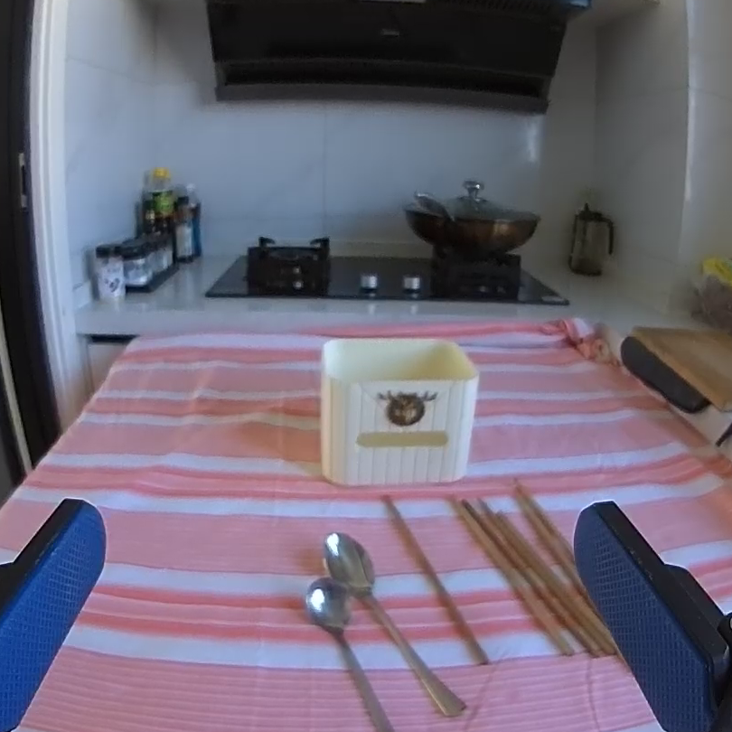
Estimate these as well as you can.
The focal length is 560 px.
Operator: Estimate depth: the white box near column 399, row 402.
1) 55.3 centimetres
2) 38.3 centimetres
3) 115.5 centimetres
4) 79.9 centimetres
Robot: 1) 55.3 centimetres
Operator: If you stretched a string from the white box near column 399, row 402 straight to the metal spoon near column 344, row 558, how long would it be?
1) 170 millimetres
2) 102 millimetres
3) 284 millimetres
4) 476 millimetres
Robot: 1) 170 millimetres
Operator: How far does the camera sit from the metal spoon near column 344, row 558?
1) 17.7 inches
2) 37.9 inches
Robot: 1) 17.7 inches
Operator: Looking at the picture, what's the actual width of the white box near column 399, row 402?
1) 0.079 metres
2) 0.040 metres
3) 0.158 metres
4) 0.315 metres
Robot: 3) 0.158 metres
